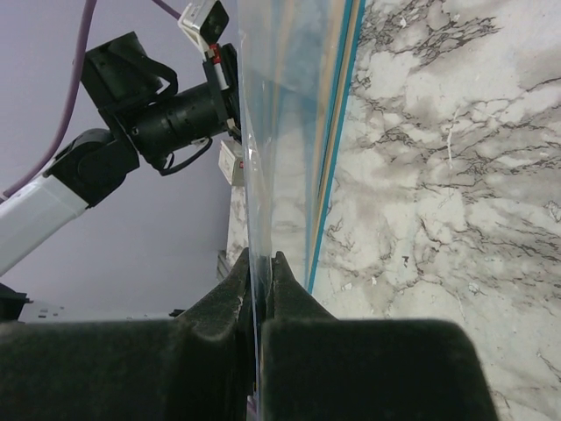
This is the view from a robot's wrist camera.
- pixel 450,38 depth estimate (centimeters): 24.1
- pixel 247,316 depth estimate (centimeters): 8.0
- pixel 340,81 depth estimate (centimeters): 36.0
